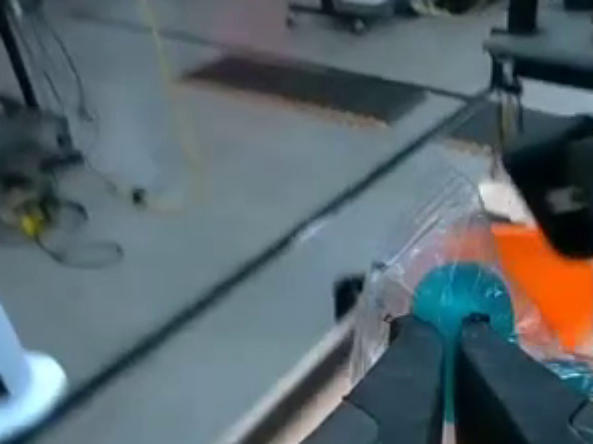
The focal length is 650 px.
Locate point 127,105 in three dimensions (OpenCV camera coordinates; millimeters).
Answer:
(-904, -636, 3718)

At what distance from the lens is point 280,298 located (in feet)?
7.024

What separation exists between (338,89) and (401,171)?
1.016m

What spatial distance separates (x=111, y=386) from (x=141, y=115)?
198.4cm

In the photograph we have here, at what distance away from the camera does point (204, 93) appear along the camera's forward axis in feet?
12.412

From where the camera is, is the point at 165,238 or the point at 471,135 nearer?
the point at 165,238

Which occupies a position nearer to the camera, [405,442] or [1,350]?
[405,442]

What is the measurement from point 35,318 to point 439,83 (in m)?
2.323

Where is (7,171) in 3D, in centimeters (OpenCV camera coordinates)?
(-126.0, -22.1, 306.6)

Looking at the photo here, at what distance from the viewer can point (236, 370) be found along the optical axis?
1891 mm

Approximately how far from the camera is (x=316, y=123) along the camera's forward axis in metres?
3.251

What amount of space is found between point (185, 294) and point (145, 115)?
163.1 cm

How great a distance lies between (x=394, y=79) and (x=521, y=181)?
11.403 ft

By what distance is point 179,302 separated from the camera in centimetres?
220.0

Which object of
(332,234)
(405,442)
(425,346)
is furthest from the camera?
(332,234)

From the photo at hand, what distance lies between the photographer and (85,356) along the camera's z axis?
2.037m

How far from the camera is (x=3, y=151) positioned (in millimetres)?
3070

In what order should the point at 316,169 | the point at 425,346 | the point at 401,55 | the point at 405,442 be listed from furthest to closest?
the point at 401,55 → the point at 316,169 → the point at 425,346 → the point at 405,442

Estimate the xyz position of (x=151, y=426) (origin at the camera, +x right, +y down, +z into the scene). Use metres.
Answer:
(-0.372, 0.537, 1.761)

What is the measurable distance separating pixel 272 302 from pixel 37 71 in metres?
2.422

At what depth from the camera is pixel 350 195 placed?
103.80 inches

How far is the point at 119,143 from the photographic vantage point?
332.3 cm

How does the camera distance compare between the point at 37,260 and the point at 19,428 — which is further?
the point at 37,260
